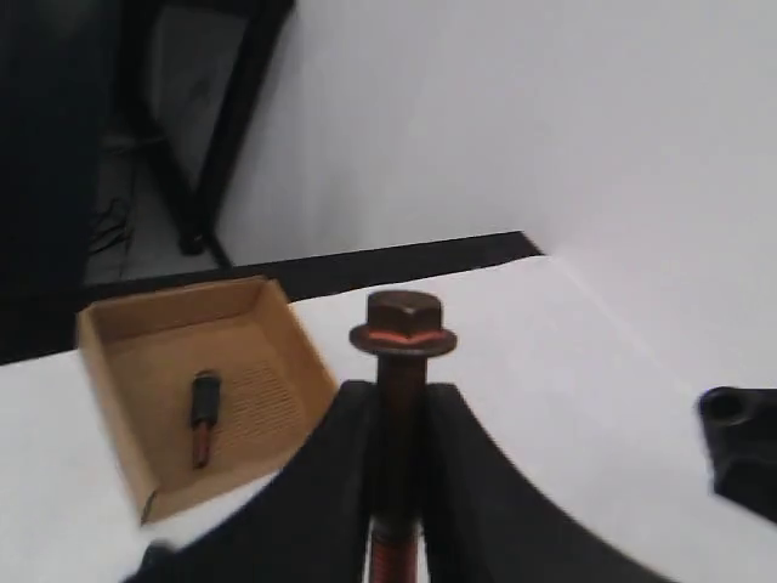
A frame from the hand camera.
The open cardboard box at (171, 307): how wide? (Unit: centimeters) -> Around 15.8cm.
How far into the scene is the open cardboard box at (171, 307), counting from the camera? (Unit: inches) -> Around 19.0in.
